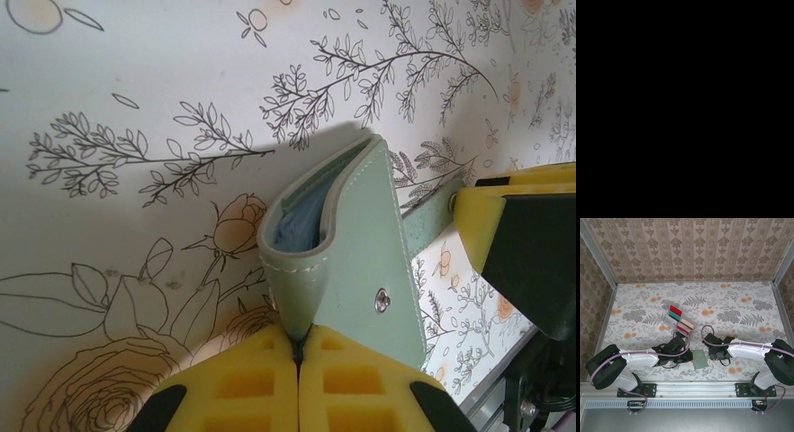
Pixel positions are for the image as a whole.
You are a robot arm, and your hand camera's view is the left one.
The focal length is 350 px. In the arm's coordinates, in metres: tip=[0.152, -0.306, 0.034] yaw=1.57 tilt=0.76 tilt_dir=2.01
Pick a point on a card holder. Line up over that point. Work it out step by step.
Card holder: at (360, 244)
Going straight down, the gripper lands at: (253, 319)
Offset right in the picture ~ 0.026 m
Offset up in the picture ~ 0.024 m
Picture right, in the arm's axes = (cos(yaw), sin(yaw)) = (cos(1.57), sin(1.57)) = (0.001, 1.000)
Picture up, in the arm's axes = (-sin(yaw), cos(yaw)) = (-1.000, 0.001)
Move = offset right * picture right + offset up * picture up = 0.026 * (0.001, 1.000) + 0.024 * (-1.000, 0.001) = (-0.024, 0.026) m
New position = tip + move = (0.152, -0.306) + (-0.024, 0.026) = (0.128, -0.280) m
Distance to move = sqrt((-0.024)**2 + 0.026**2) = 0.035 m
Lined up to begin with (within 0.02 m)? 0.035 >= 0.02, so no
